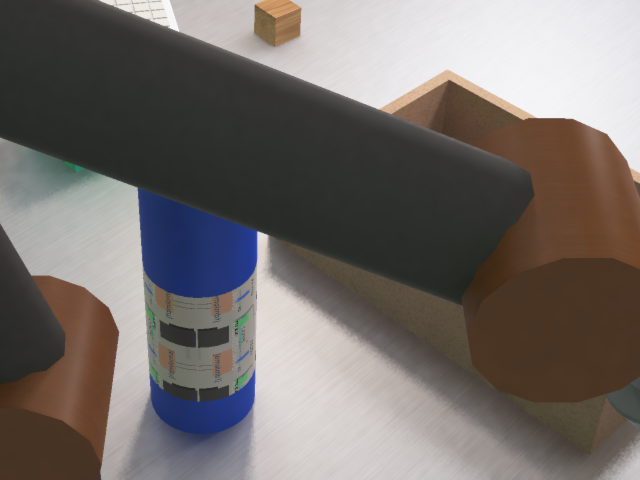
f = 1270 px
[request] When you look at this picture and think about how far things are from the camera, which would you say is nearer, the cube at (277, 21) or the bottle at (198, 314)?
[reply] The bottle
[request] How far does the bottle at (198, 314) sit from the spot at pixel (347, 287)?
[reply] 25.8 cm
[request] The spot at pixel (481, 119) is it farther from camera than the spot at pixel (132, 329)? Return a boolean.
[reply] True
[request] Say whether the spot at pixel (59, 124) sits closer to the lens than the spot at pixel (317, 349) does. Return a boolean.
[reply] True
[request] What's the camera depth reading for the spot at pixel (165, 420)?
[reply] 105.3 cm
[request] what depth is the spot at pixel (511, 258) at
[reply] 61.7 cm
